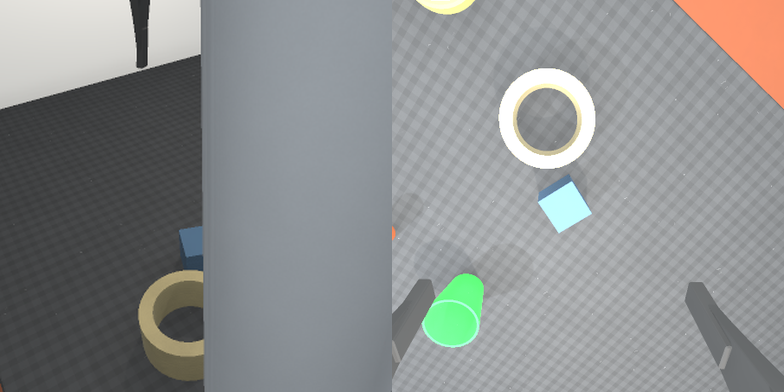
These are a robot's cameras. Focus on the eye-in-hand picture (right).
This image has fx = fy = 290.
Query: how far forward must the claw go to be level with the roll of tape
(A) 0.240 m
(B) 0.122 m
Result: (A) 0.240 m
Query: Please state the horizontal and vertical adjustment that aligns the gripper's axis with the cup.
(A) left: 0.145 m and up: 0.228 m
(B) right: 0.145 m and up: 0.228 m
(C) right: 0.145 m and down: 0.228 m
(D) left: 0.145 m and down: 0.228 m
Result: (D) left: 0.145 m and down: 0.228 m
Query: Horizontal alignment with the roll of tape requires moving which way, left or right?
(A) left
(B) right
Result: (A) left
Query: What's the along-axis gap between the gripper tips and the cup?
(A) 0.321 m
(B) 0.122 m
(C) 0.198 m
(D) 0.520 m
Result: (C) 0.198 m
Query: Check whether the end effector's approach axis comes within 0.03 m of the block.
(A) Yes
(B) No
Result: (B) No
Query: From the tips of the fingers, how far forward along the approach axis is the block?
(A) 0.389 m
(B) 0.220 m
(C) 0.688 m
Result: (B) 0.220 m
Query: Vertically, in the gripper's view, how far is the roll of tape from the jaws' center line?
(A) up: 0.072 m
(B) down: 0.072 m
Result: (A) up: 0.072 m
